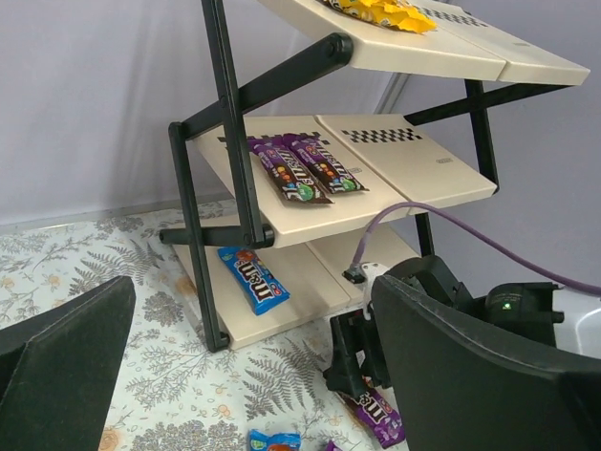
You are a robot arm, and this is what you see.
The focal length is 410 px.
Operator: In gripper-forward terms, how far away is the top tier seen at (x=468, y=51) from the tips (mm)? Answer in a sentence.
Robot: In the gripper's forward direction, the gap from the tips to the top tier seen at (x=468, y=51) measures 325 mm.
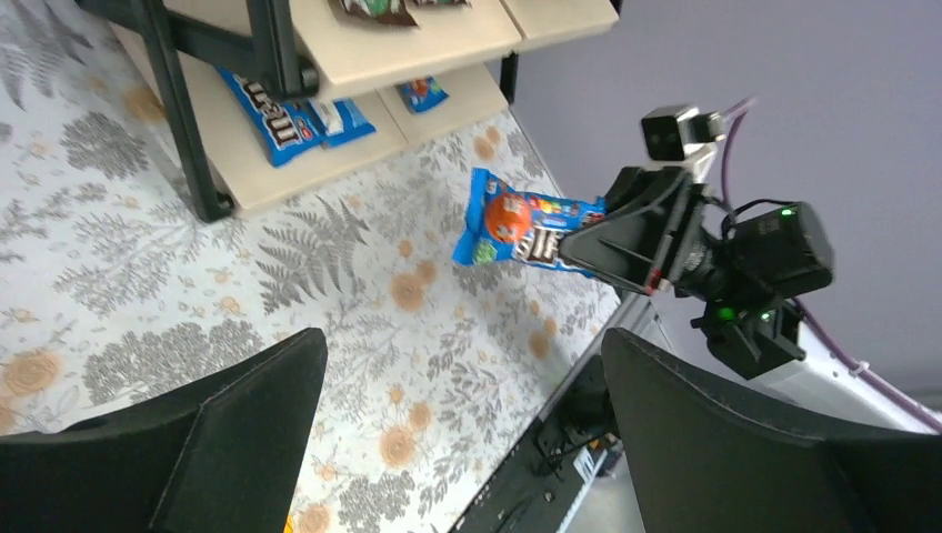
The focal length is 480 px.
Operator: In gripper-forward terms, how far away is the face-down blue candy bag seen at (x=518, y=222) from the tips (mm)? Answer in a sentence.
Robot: In the gripper's forward direction, the gap from the tips to the face-down blue candy bag seen at (x=518, y=222) measures 145 mm.
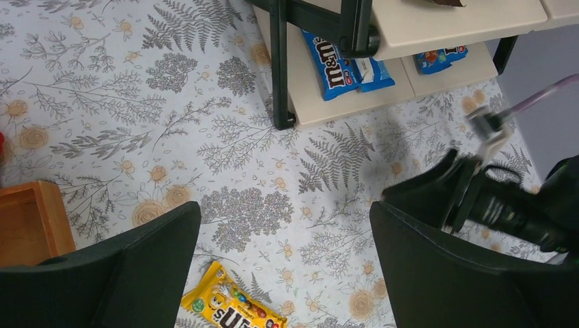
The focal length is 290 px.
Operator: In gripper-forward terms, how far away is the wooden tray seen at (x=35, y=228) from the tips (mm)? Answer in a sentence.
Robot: In the gripper's forward direction, the gap from the tips to the wooden tray seen at (x=35, y=228) measures 74 mm.
